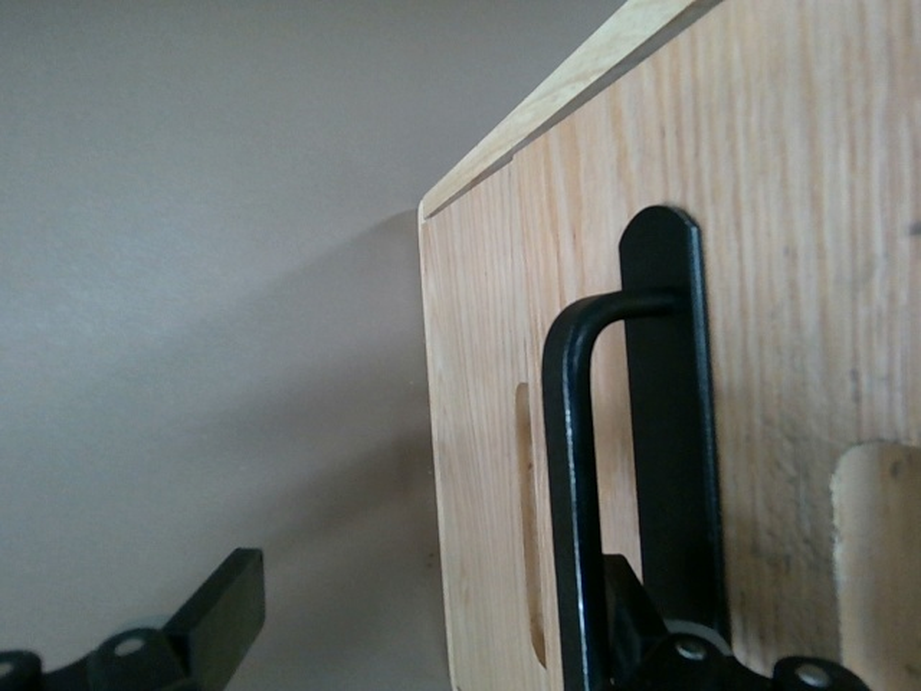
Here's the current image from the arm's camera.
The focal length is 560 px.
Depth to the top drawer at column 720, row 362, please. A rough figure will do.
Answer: around 5 inches
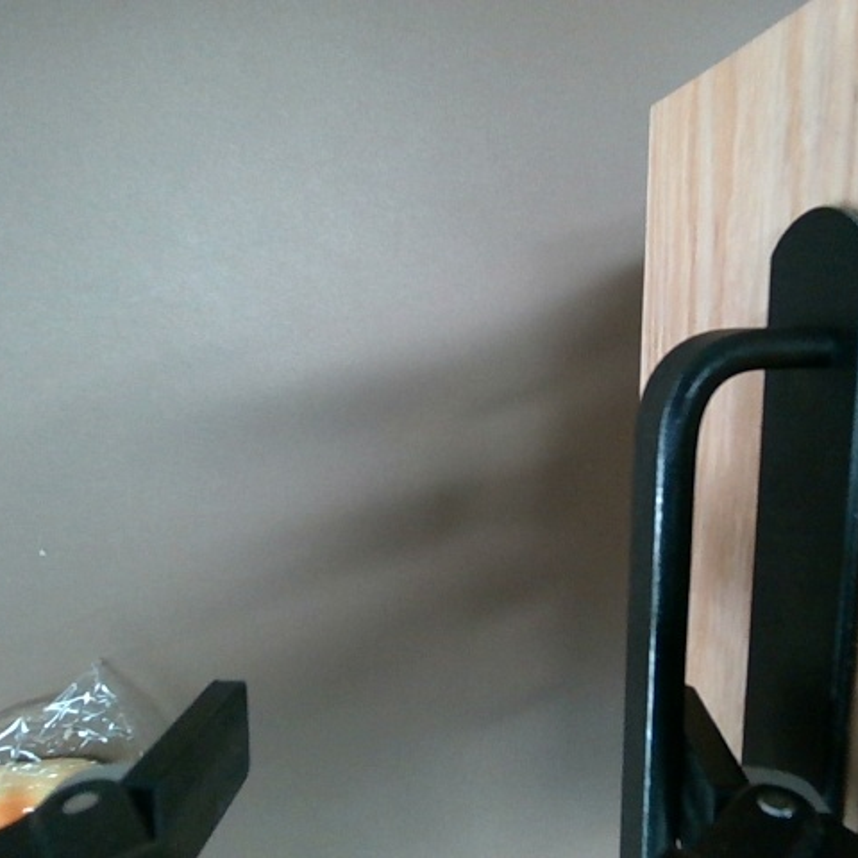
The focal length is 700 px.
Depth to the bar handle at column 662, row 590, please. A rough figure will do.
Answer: around 5 inches
